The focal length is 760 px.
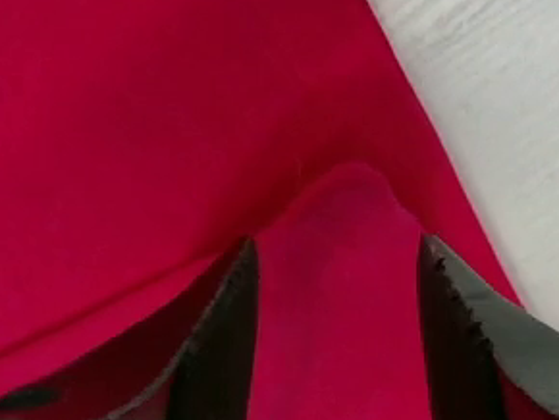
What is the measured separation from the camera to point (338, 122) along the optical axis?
19.0cm

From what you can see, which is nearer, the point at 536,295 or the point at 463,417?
the point at 463,417

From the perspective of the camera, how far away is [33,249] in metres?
0.210

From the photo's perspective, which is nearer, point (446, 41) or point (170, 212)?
point (446, 41)

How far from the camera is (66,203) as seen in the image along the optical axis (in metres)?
0.203

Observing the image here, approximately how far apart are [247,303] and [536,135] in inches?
3.84

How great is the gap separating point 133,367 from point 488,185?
0.435 ft

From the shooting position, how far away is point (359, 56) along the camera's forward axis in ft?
0.594

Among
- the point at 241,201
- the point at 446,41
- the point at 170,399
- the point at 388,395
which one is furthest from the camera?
the point at 388,395

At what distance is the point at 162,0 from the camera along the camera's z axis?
6.92 inches

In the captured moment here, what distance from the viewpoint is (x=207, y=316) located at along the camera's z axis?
10.6cm

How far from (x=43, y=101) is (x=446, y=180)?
10.3 cm

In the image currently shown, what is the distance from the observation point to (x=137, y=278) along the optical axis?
0.215 metres

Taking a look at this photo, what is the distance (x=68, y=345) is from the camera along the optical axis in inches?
8.90

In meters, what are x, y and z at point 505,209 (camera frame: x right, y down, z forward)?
(0.062, 0.000, 0.202)

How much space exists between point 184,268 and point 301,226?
0.115 feet

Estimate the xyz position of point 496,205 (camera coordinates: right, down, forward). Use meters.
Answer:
(0.059, -0.001, 0.201)

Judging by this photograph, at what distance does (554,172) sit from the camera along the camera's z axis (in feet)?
0.644

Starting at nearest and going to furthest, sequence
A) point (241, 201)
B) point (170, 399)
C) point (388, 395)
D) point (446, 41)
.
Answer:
point (170, 399), point (446, 41), point (241, 201), point (388, 395)

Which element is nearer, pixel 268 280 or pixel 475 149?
pixel 475 149

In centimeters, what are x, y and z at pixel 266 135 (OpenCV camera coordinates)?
(-0.3, -1.9, 19.2)

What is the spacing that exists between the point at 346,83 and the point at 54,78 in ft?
0.231
